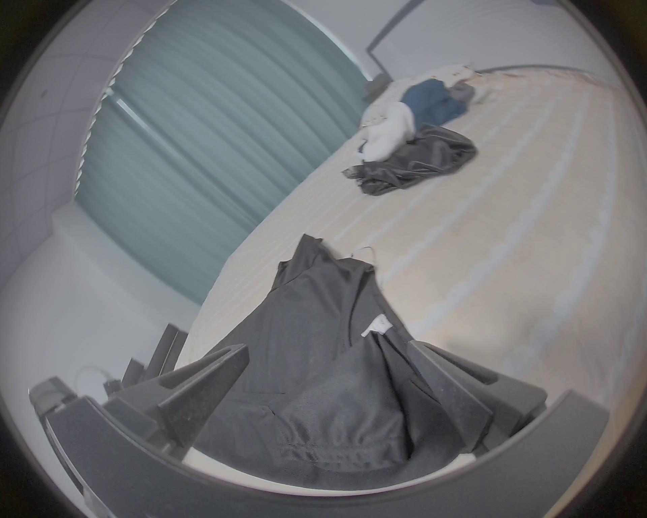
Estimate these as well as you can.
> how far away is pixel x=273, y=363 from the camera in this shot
233 millimetres
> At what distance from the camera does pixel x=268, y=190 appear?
1507 millimetres
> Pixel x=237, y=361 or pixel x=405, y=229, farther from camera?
pixel x=405, y=229
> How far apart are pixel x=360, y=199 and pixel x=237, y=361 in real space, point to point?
377 millimetres
